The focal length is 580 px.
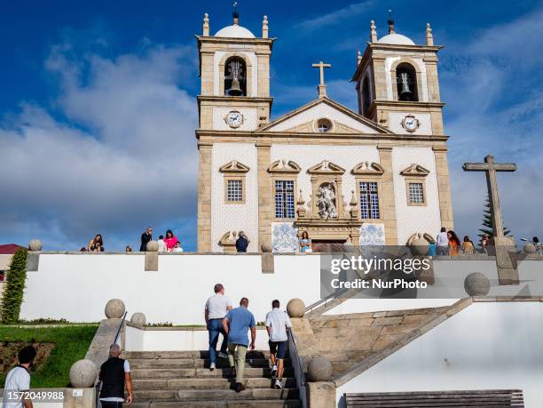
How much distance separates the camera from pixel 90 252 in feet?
49.9

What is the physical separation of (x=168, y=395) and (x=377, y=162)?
17.5 meters

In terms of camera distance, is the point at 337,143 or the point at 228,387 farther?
the point at 337,143

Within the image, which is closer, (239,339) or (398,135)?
(239,339)

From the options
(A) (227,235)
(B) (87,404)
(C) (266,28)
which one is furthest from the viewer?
(C) (266,28)

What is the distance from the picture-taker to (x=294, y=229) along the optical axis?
22828 mm

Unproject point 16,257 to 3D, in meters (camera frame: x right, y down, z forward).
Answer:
(-6.58, 1.37, 14.97)

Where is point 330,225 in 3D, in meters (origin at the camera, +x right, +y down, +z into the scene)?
(2.32, 0.84, 22.81)

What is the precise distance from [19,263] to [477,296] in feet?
37.2

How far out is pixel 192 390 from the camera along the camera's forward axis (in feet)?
28.1

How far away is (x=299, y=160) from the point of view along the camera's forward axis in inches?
944

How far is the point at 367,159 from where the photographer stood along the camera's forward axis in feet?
79.8

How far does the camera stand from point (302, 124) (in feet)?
80.6

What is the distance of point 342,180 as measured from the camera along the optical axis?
934 inches

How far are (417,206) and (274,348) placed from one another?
52.5ft

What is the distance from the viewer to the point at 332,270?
15789mm

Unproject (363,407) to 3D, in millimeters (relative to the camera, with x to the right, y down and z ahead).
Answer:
(1248, 2760, 7879)

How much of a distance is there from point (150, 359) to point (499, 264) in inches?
328

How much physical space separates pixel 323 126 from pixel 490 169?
12.3 meters

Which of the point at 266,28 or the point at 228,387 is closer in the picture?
the point at 228,387

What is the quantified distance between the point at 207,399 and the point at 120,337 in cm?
238

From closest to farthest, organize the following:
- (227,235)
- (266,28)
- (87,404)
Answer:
(87,404) → (227,235) → (266,28)

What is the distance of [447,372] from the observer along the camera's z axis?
8523 millimetres
